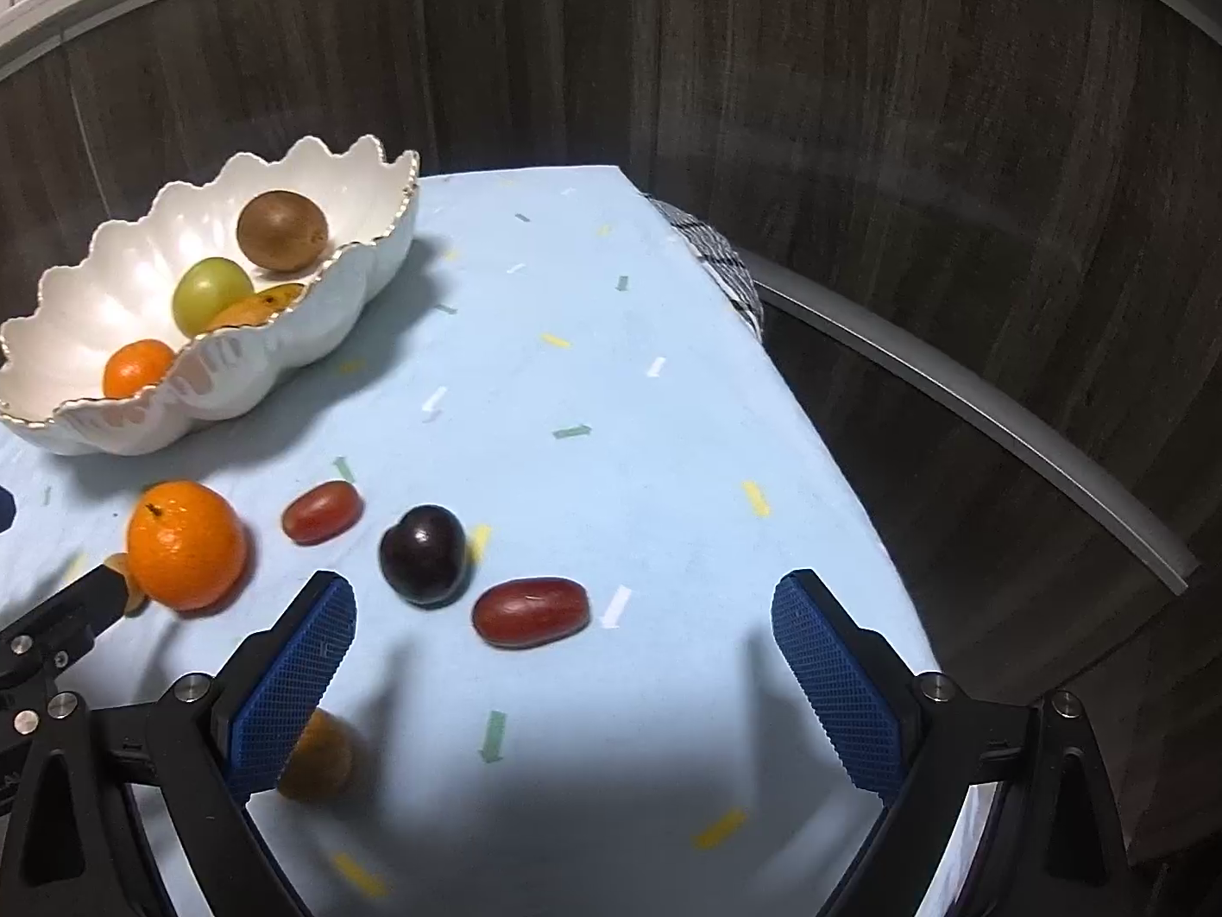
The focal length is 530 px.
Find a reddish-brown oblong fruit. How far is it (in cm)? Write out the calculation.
Location: (547, 609)
Edges: (473, 625), (587, 598)
Size in pixels = √((587 − 473)² + (625 − 598)²) = 117 px
Actual size ≈ 3.3 cm
Depth = focal length × actual size / size in pixels = 530 × 3.3 / 117 = 14.9 cm
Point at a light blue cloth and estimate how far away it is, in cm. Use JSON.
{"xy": [658, 725], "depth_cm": 12.4}
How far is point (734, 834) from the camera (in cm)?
9.9
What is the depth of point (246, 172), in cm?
31.7
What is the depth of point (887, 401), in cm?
36.2
